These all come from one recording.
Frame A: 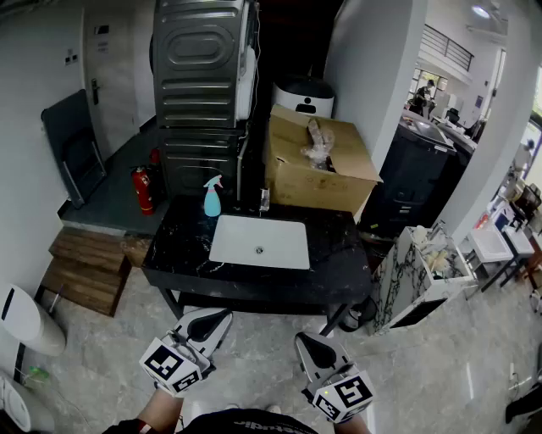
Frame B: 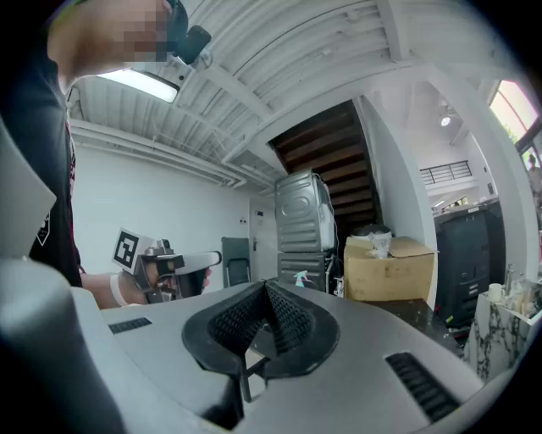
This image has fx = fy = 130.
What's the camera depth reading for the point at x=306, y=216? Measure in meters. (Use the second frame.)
1.2
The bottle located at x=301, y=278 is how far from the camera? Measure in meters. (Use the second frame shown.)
0.8
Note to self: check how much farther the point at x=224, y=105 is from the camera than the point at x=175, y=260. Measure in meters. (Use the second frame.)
1.1
